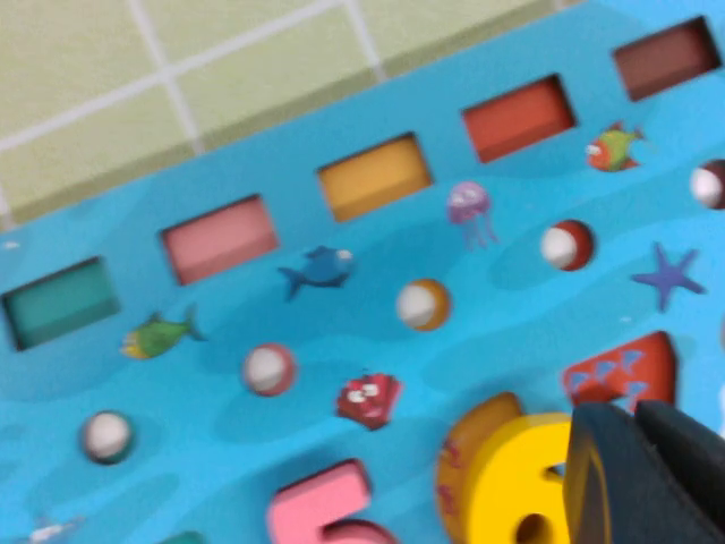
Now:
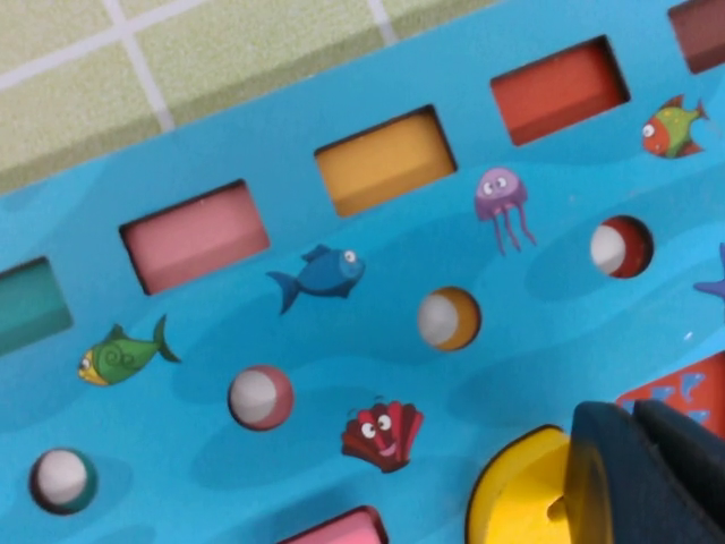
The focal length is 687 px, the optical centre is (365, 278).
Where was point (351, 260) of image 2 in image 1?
[345, 257]
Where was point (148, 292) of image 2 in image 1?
[181, 284]
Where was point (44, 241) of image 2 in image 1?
[99, 244]
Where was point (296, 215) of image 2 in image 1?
[300, 221]
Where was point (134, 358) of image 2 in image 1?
[167, 337]
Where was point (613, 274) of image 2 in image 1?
[563, 268]
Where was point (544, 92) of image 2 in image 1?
[506, 119]
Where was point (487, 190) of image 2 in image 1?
[458, 200]
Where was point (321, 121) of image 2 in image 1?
[321, 145]
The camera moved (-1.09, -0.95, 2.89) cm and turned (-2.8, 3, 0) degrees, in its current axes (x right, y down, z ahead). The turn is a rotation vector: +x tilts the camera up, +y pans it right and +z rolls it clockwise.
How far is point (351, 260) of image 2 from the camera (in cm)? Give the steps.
In image 1: (345, 257)
Lens distortion: small
Without the rotation = (345, 257) rotated by (2.8, -3, 0) degrees = (309, 223)
Disparity in x = 309 − 351 = -42 px
Pixels from centre = 309 − 365 = -56 px
Depth = (focal length × move right − pixels from centre × move ahead) ÷ disparity = (687 × (-1.09) − (-56) × 2.89) ÷ (-42) = (-748.83 − (-161.84)) ÷ (-42) = -586.99 ÷ (-42) = 14.0 cm
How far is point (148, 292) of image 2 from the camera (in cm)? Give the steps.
In image 1: (181, 284)
Lens distortion: small
Without the rotation = (181, 284) rotated by (2.8, -3, 0) degrees = (142, 250)
Disparity in y = 250 − 292 = -42 px
Pixels from centre = 250 − 278 = -28 px
Depth = (focal length × move down − pixels from centre × move ahead) ÷ disparity = (687 × (-0.95) − (-28) × 2.89) ÷ (-42) = (-652.65 − (-80.92)) ÷ (-42) = -571.73 ÷ (-42) = 13.6 cm
